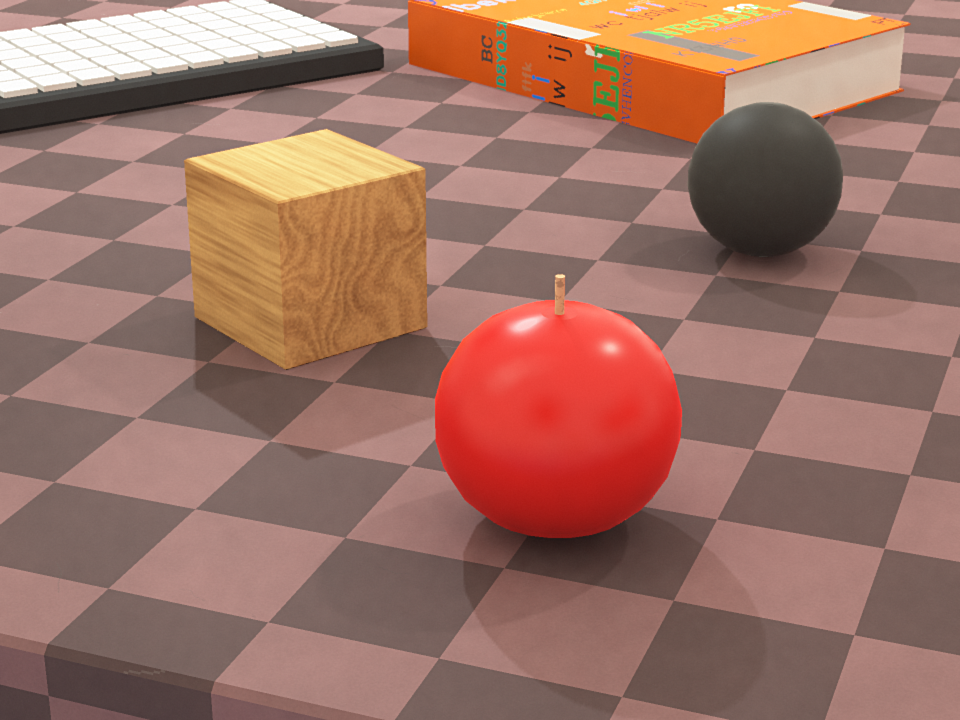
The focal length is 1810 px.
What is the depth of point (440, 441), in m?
0.468
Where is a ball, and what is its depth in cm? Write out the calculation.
Pixel: (765, 179)
Opposite edges: (688, 179), (842, 179)
Span in the image = 842 - 688 = 154 px
True span ~ 5.5 cm
Distance = focal length * true span / span in the image = 1810 * 5.5 / 154 = 64.6 cm
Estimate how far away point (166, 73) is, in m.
0.864
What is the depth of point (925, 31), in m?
1.003
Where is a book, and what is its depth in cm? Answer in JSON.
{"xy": [662, 55], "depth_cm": 81.6}
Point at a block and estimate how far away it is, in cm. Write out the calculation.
Pixel: (307, 245)
Opposite edges: (191, 257), (425, 241)
Span in the image = sqrt((425 - 191)**2 + (257 - 241)**2) = 235 px
True span ~ 7.9 cm
Distance = focal length * true span / span in the image = 1810 * 7.9 / 235 = 60.8 cm
